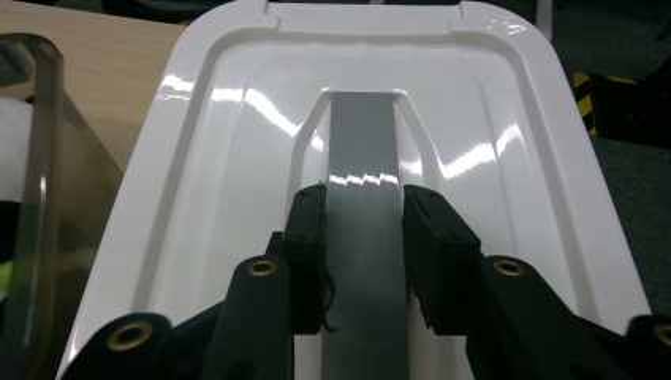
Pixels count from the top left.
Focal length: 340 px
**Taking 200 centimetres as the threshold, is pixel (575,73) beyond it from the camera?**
No.

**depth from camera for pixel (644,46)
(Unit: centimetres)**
142.3 centimetres.

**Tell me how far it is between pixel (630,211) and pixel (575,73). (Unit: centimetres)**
62.5 centimetres.

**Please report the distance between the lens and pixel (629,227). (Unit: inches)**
37.9 inches.

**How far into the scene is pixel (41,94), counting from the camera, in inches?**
7.4 inches.

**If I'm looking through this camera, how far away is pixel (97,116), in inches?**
14.1 inches.

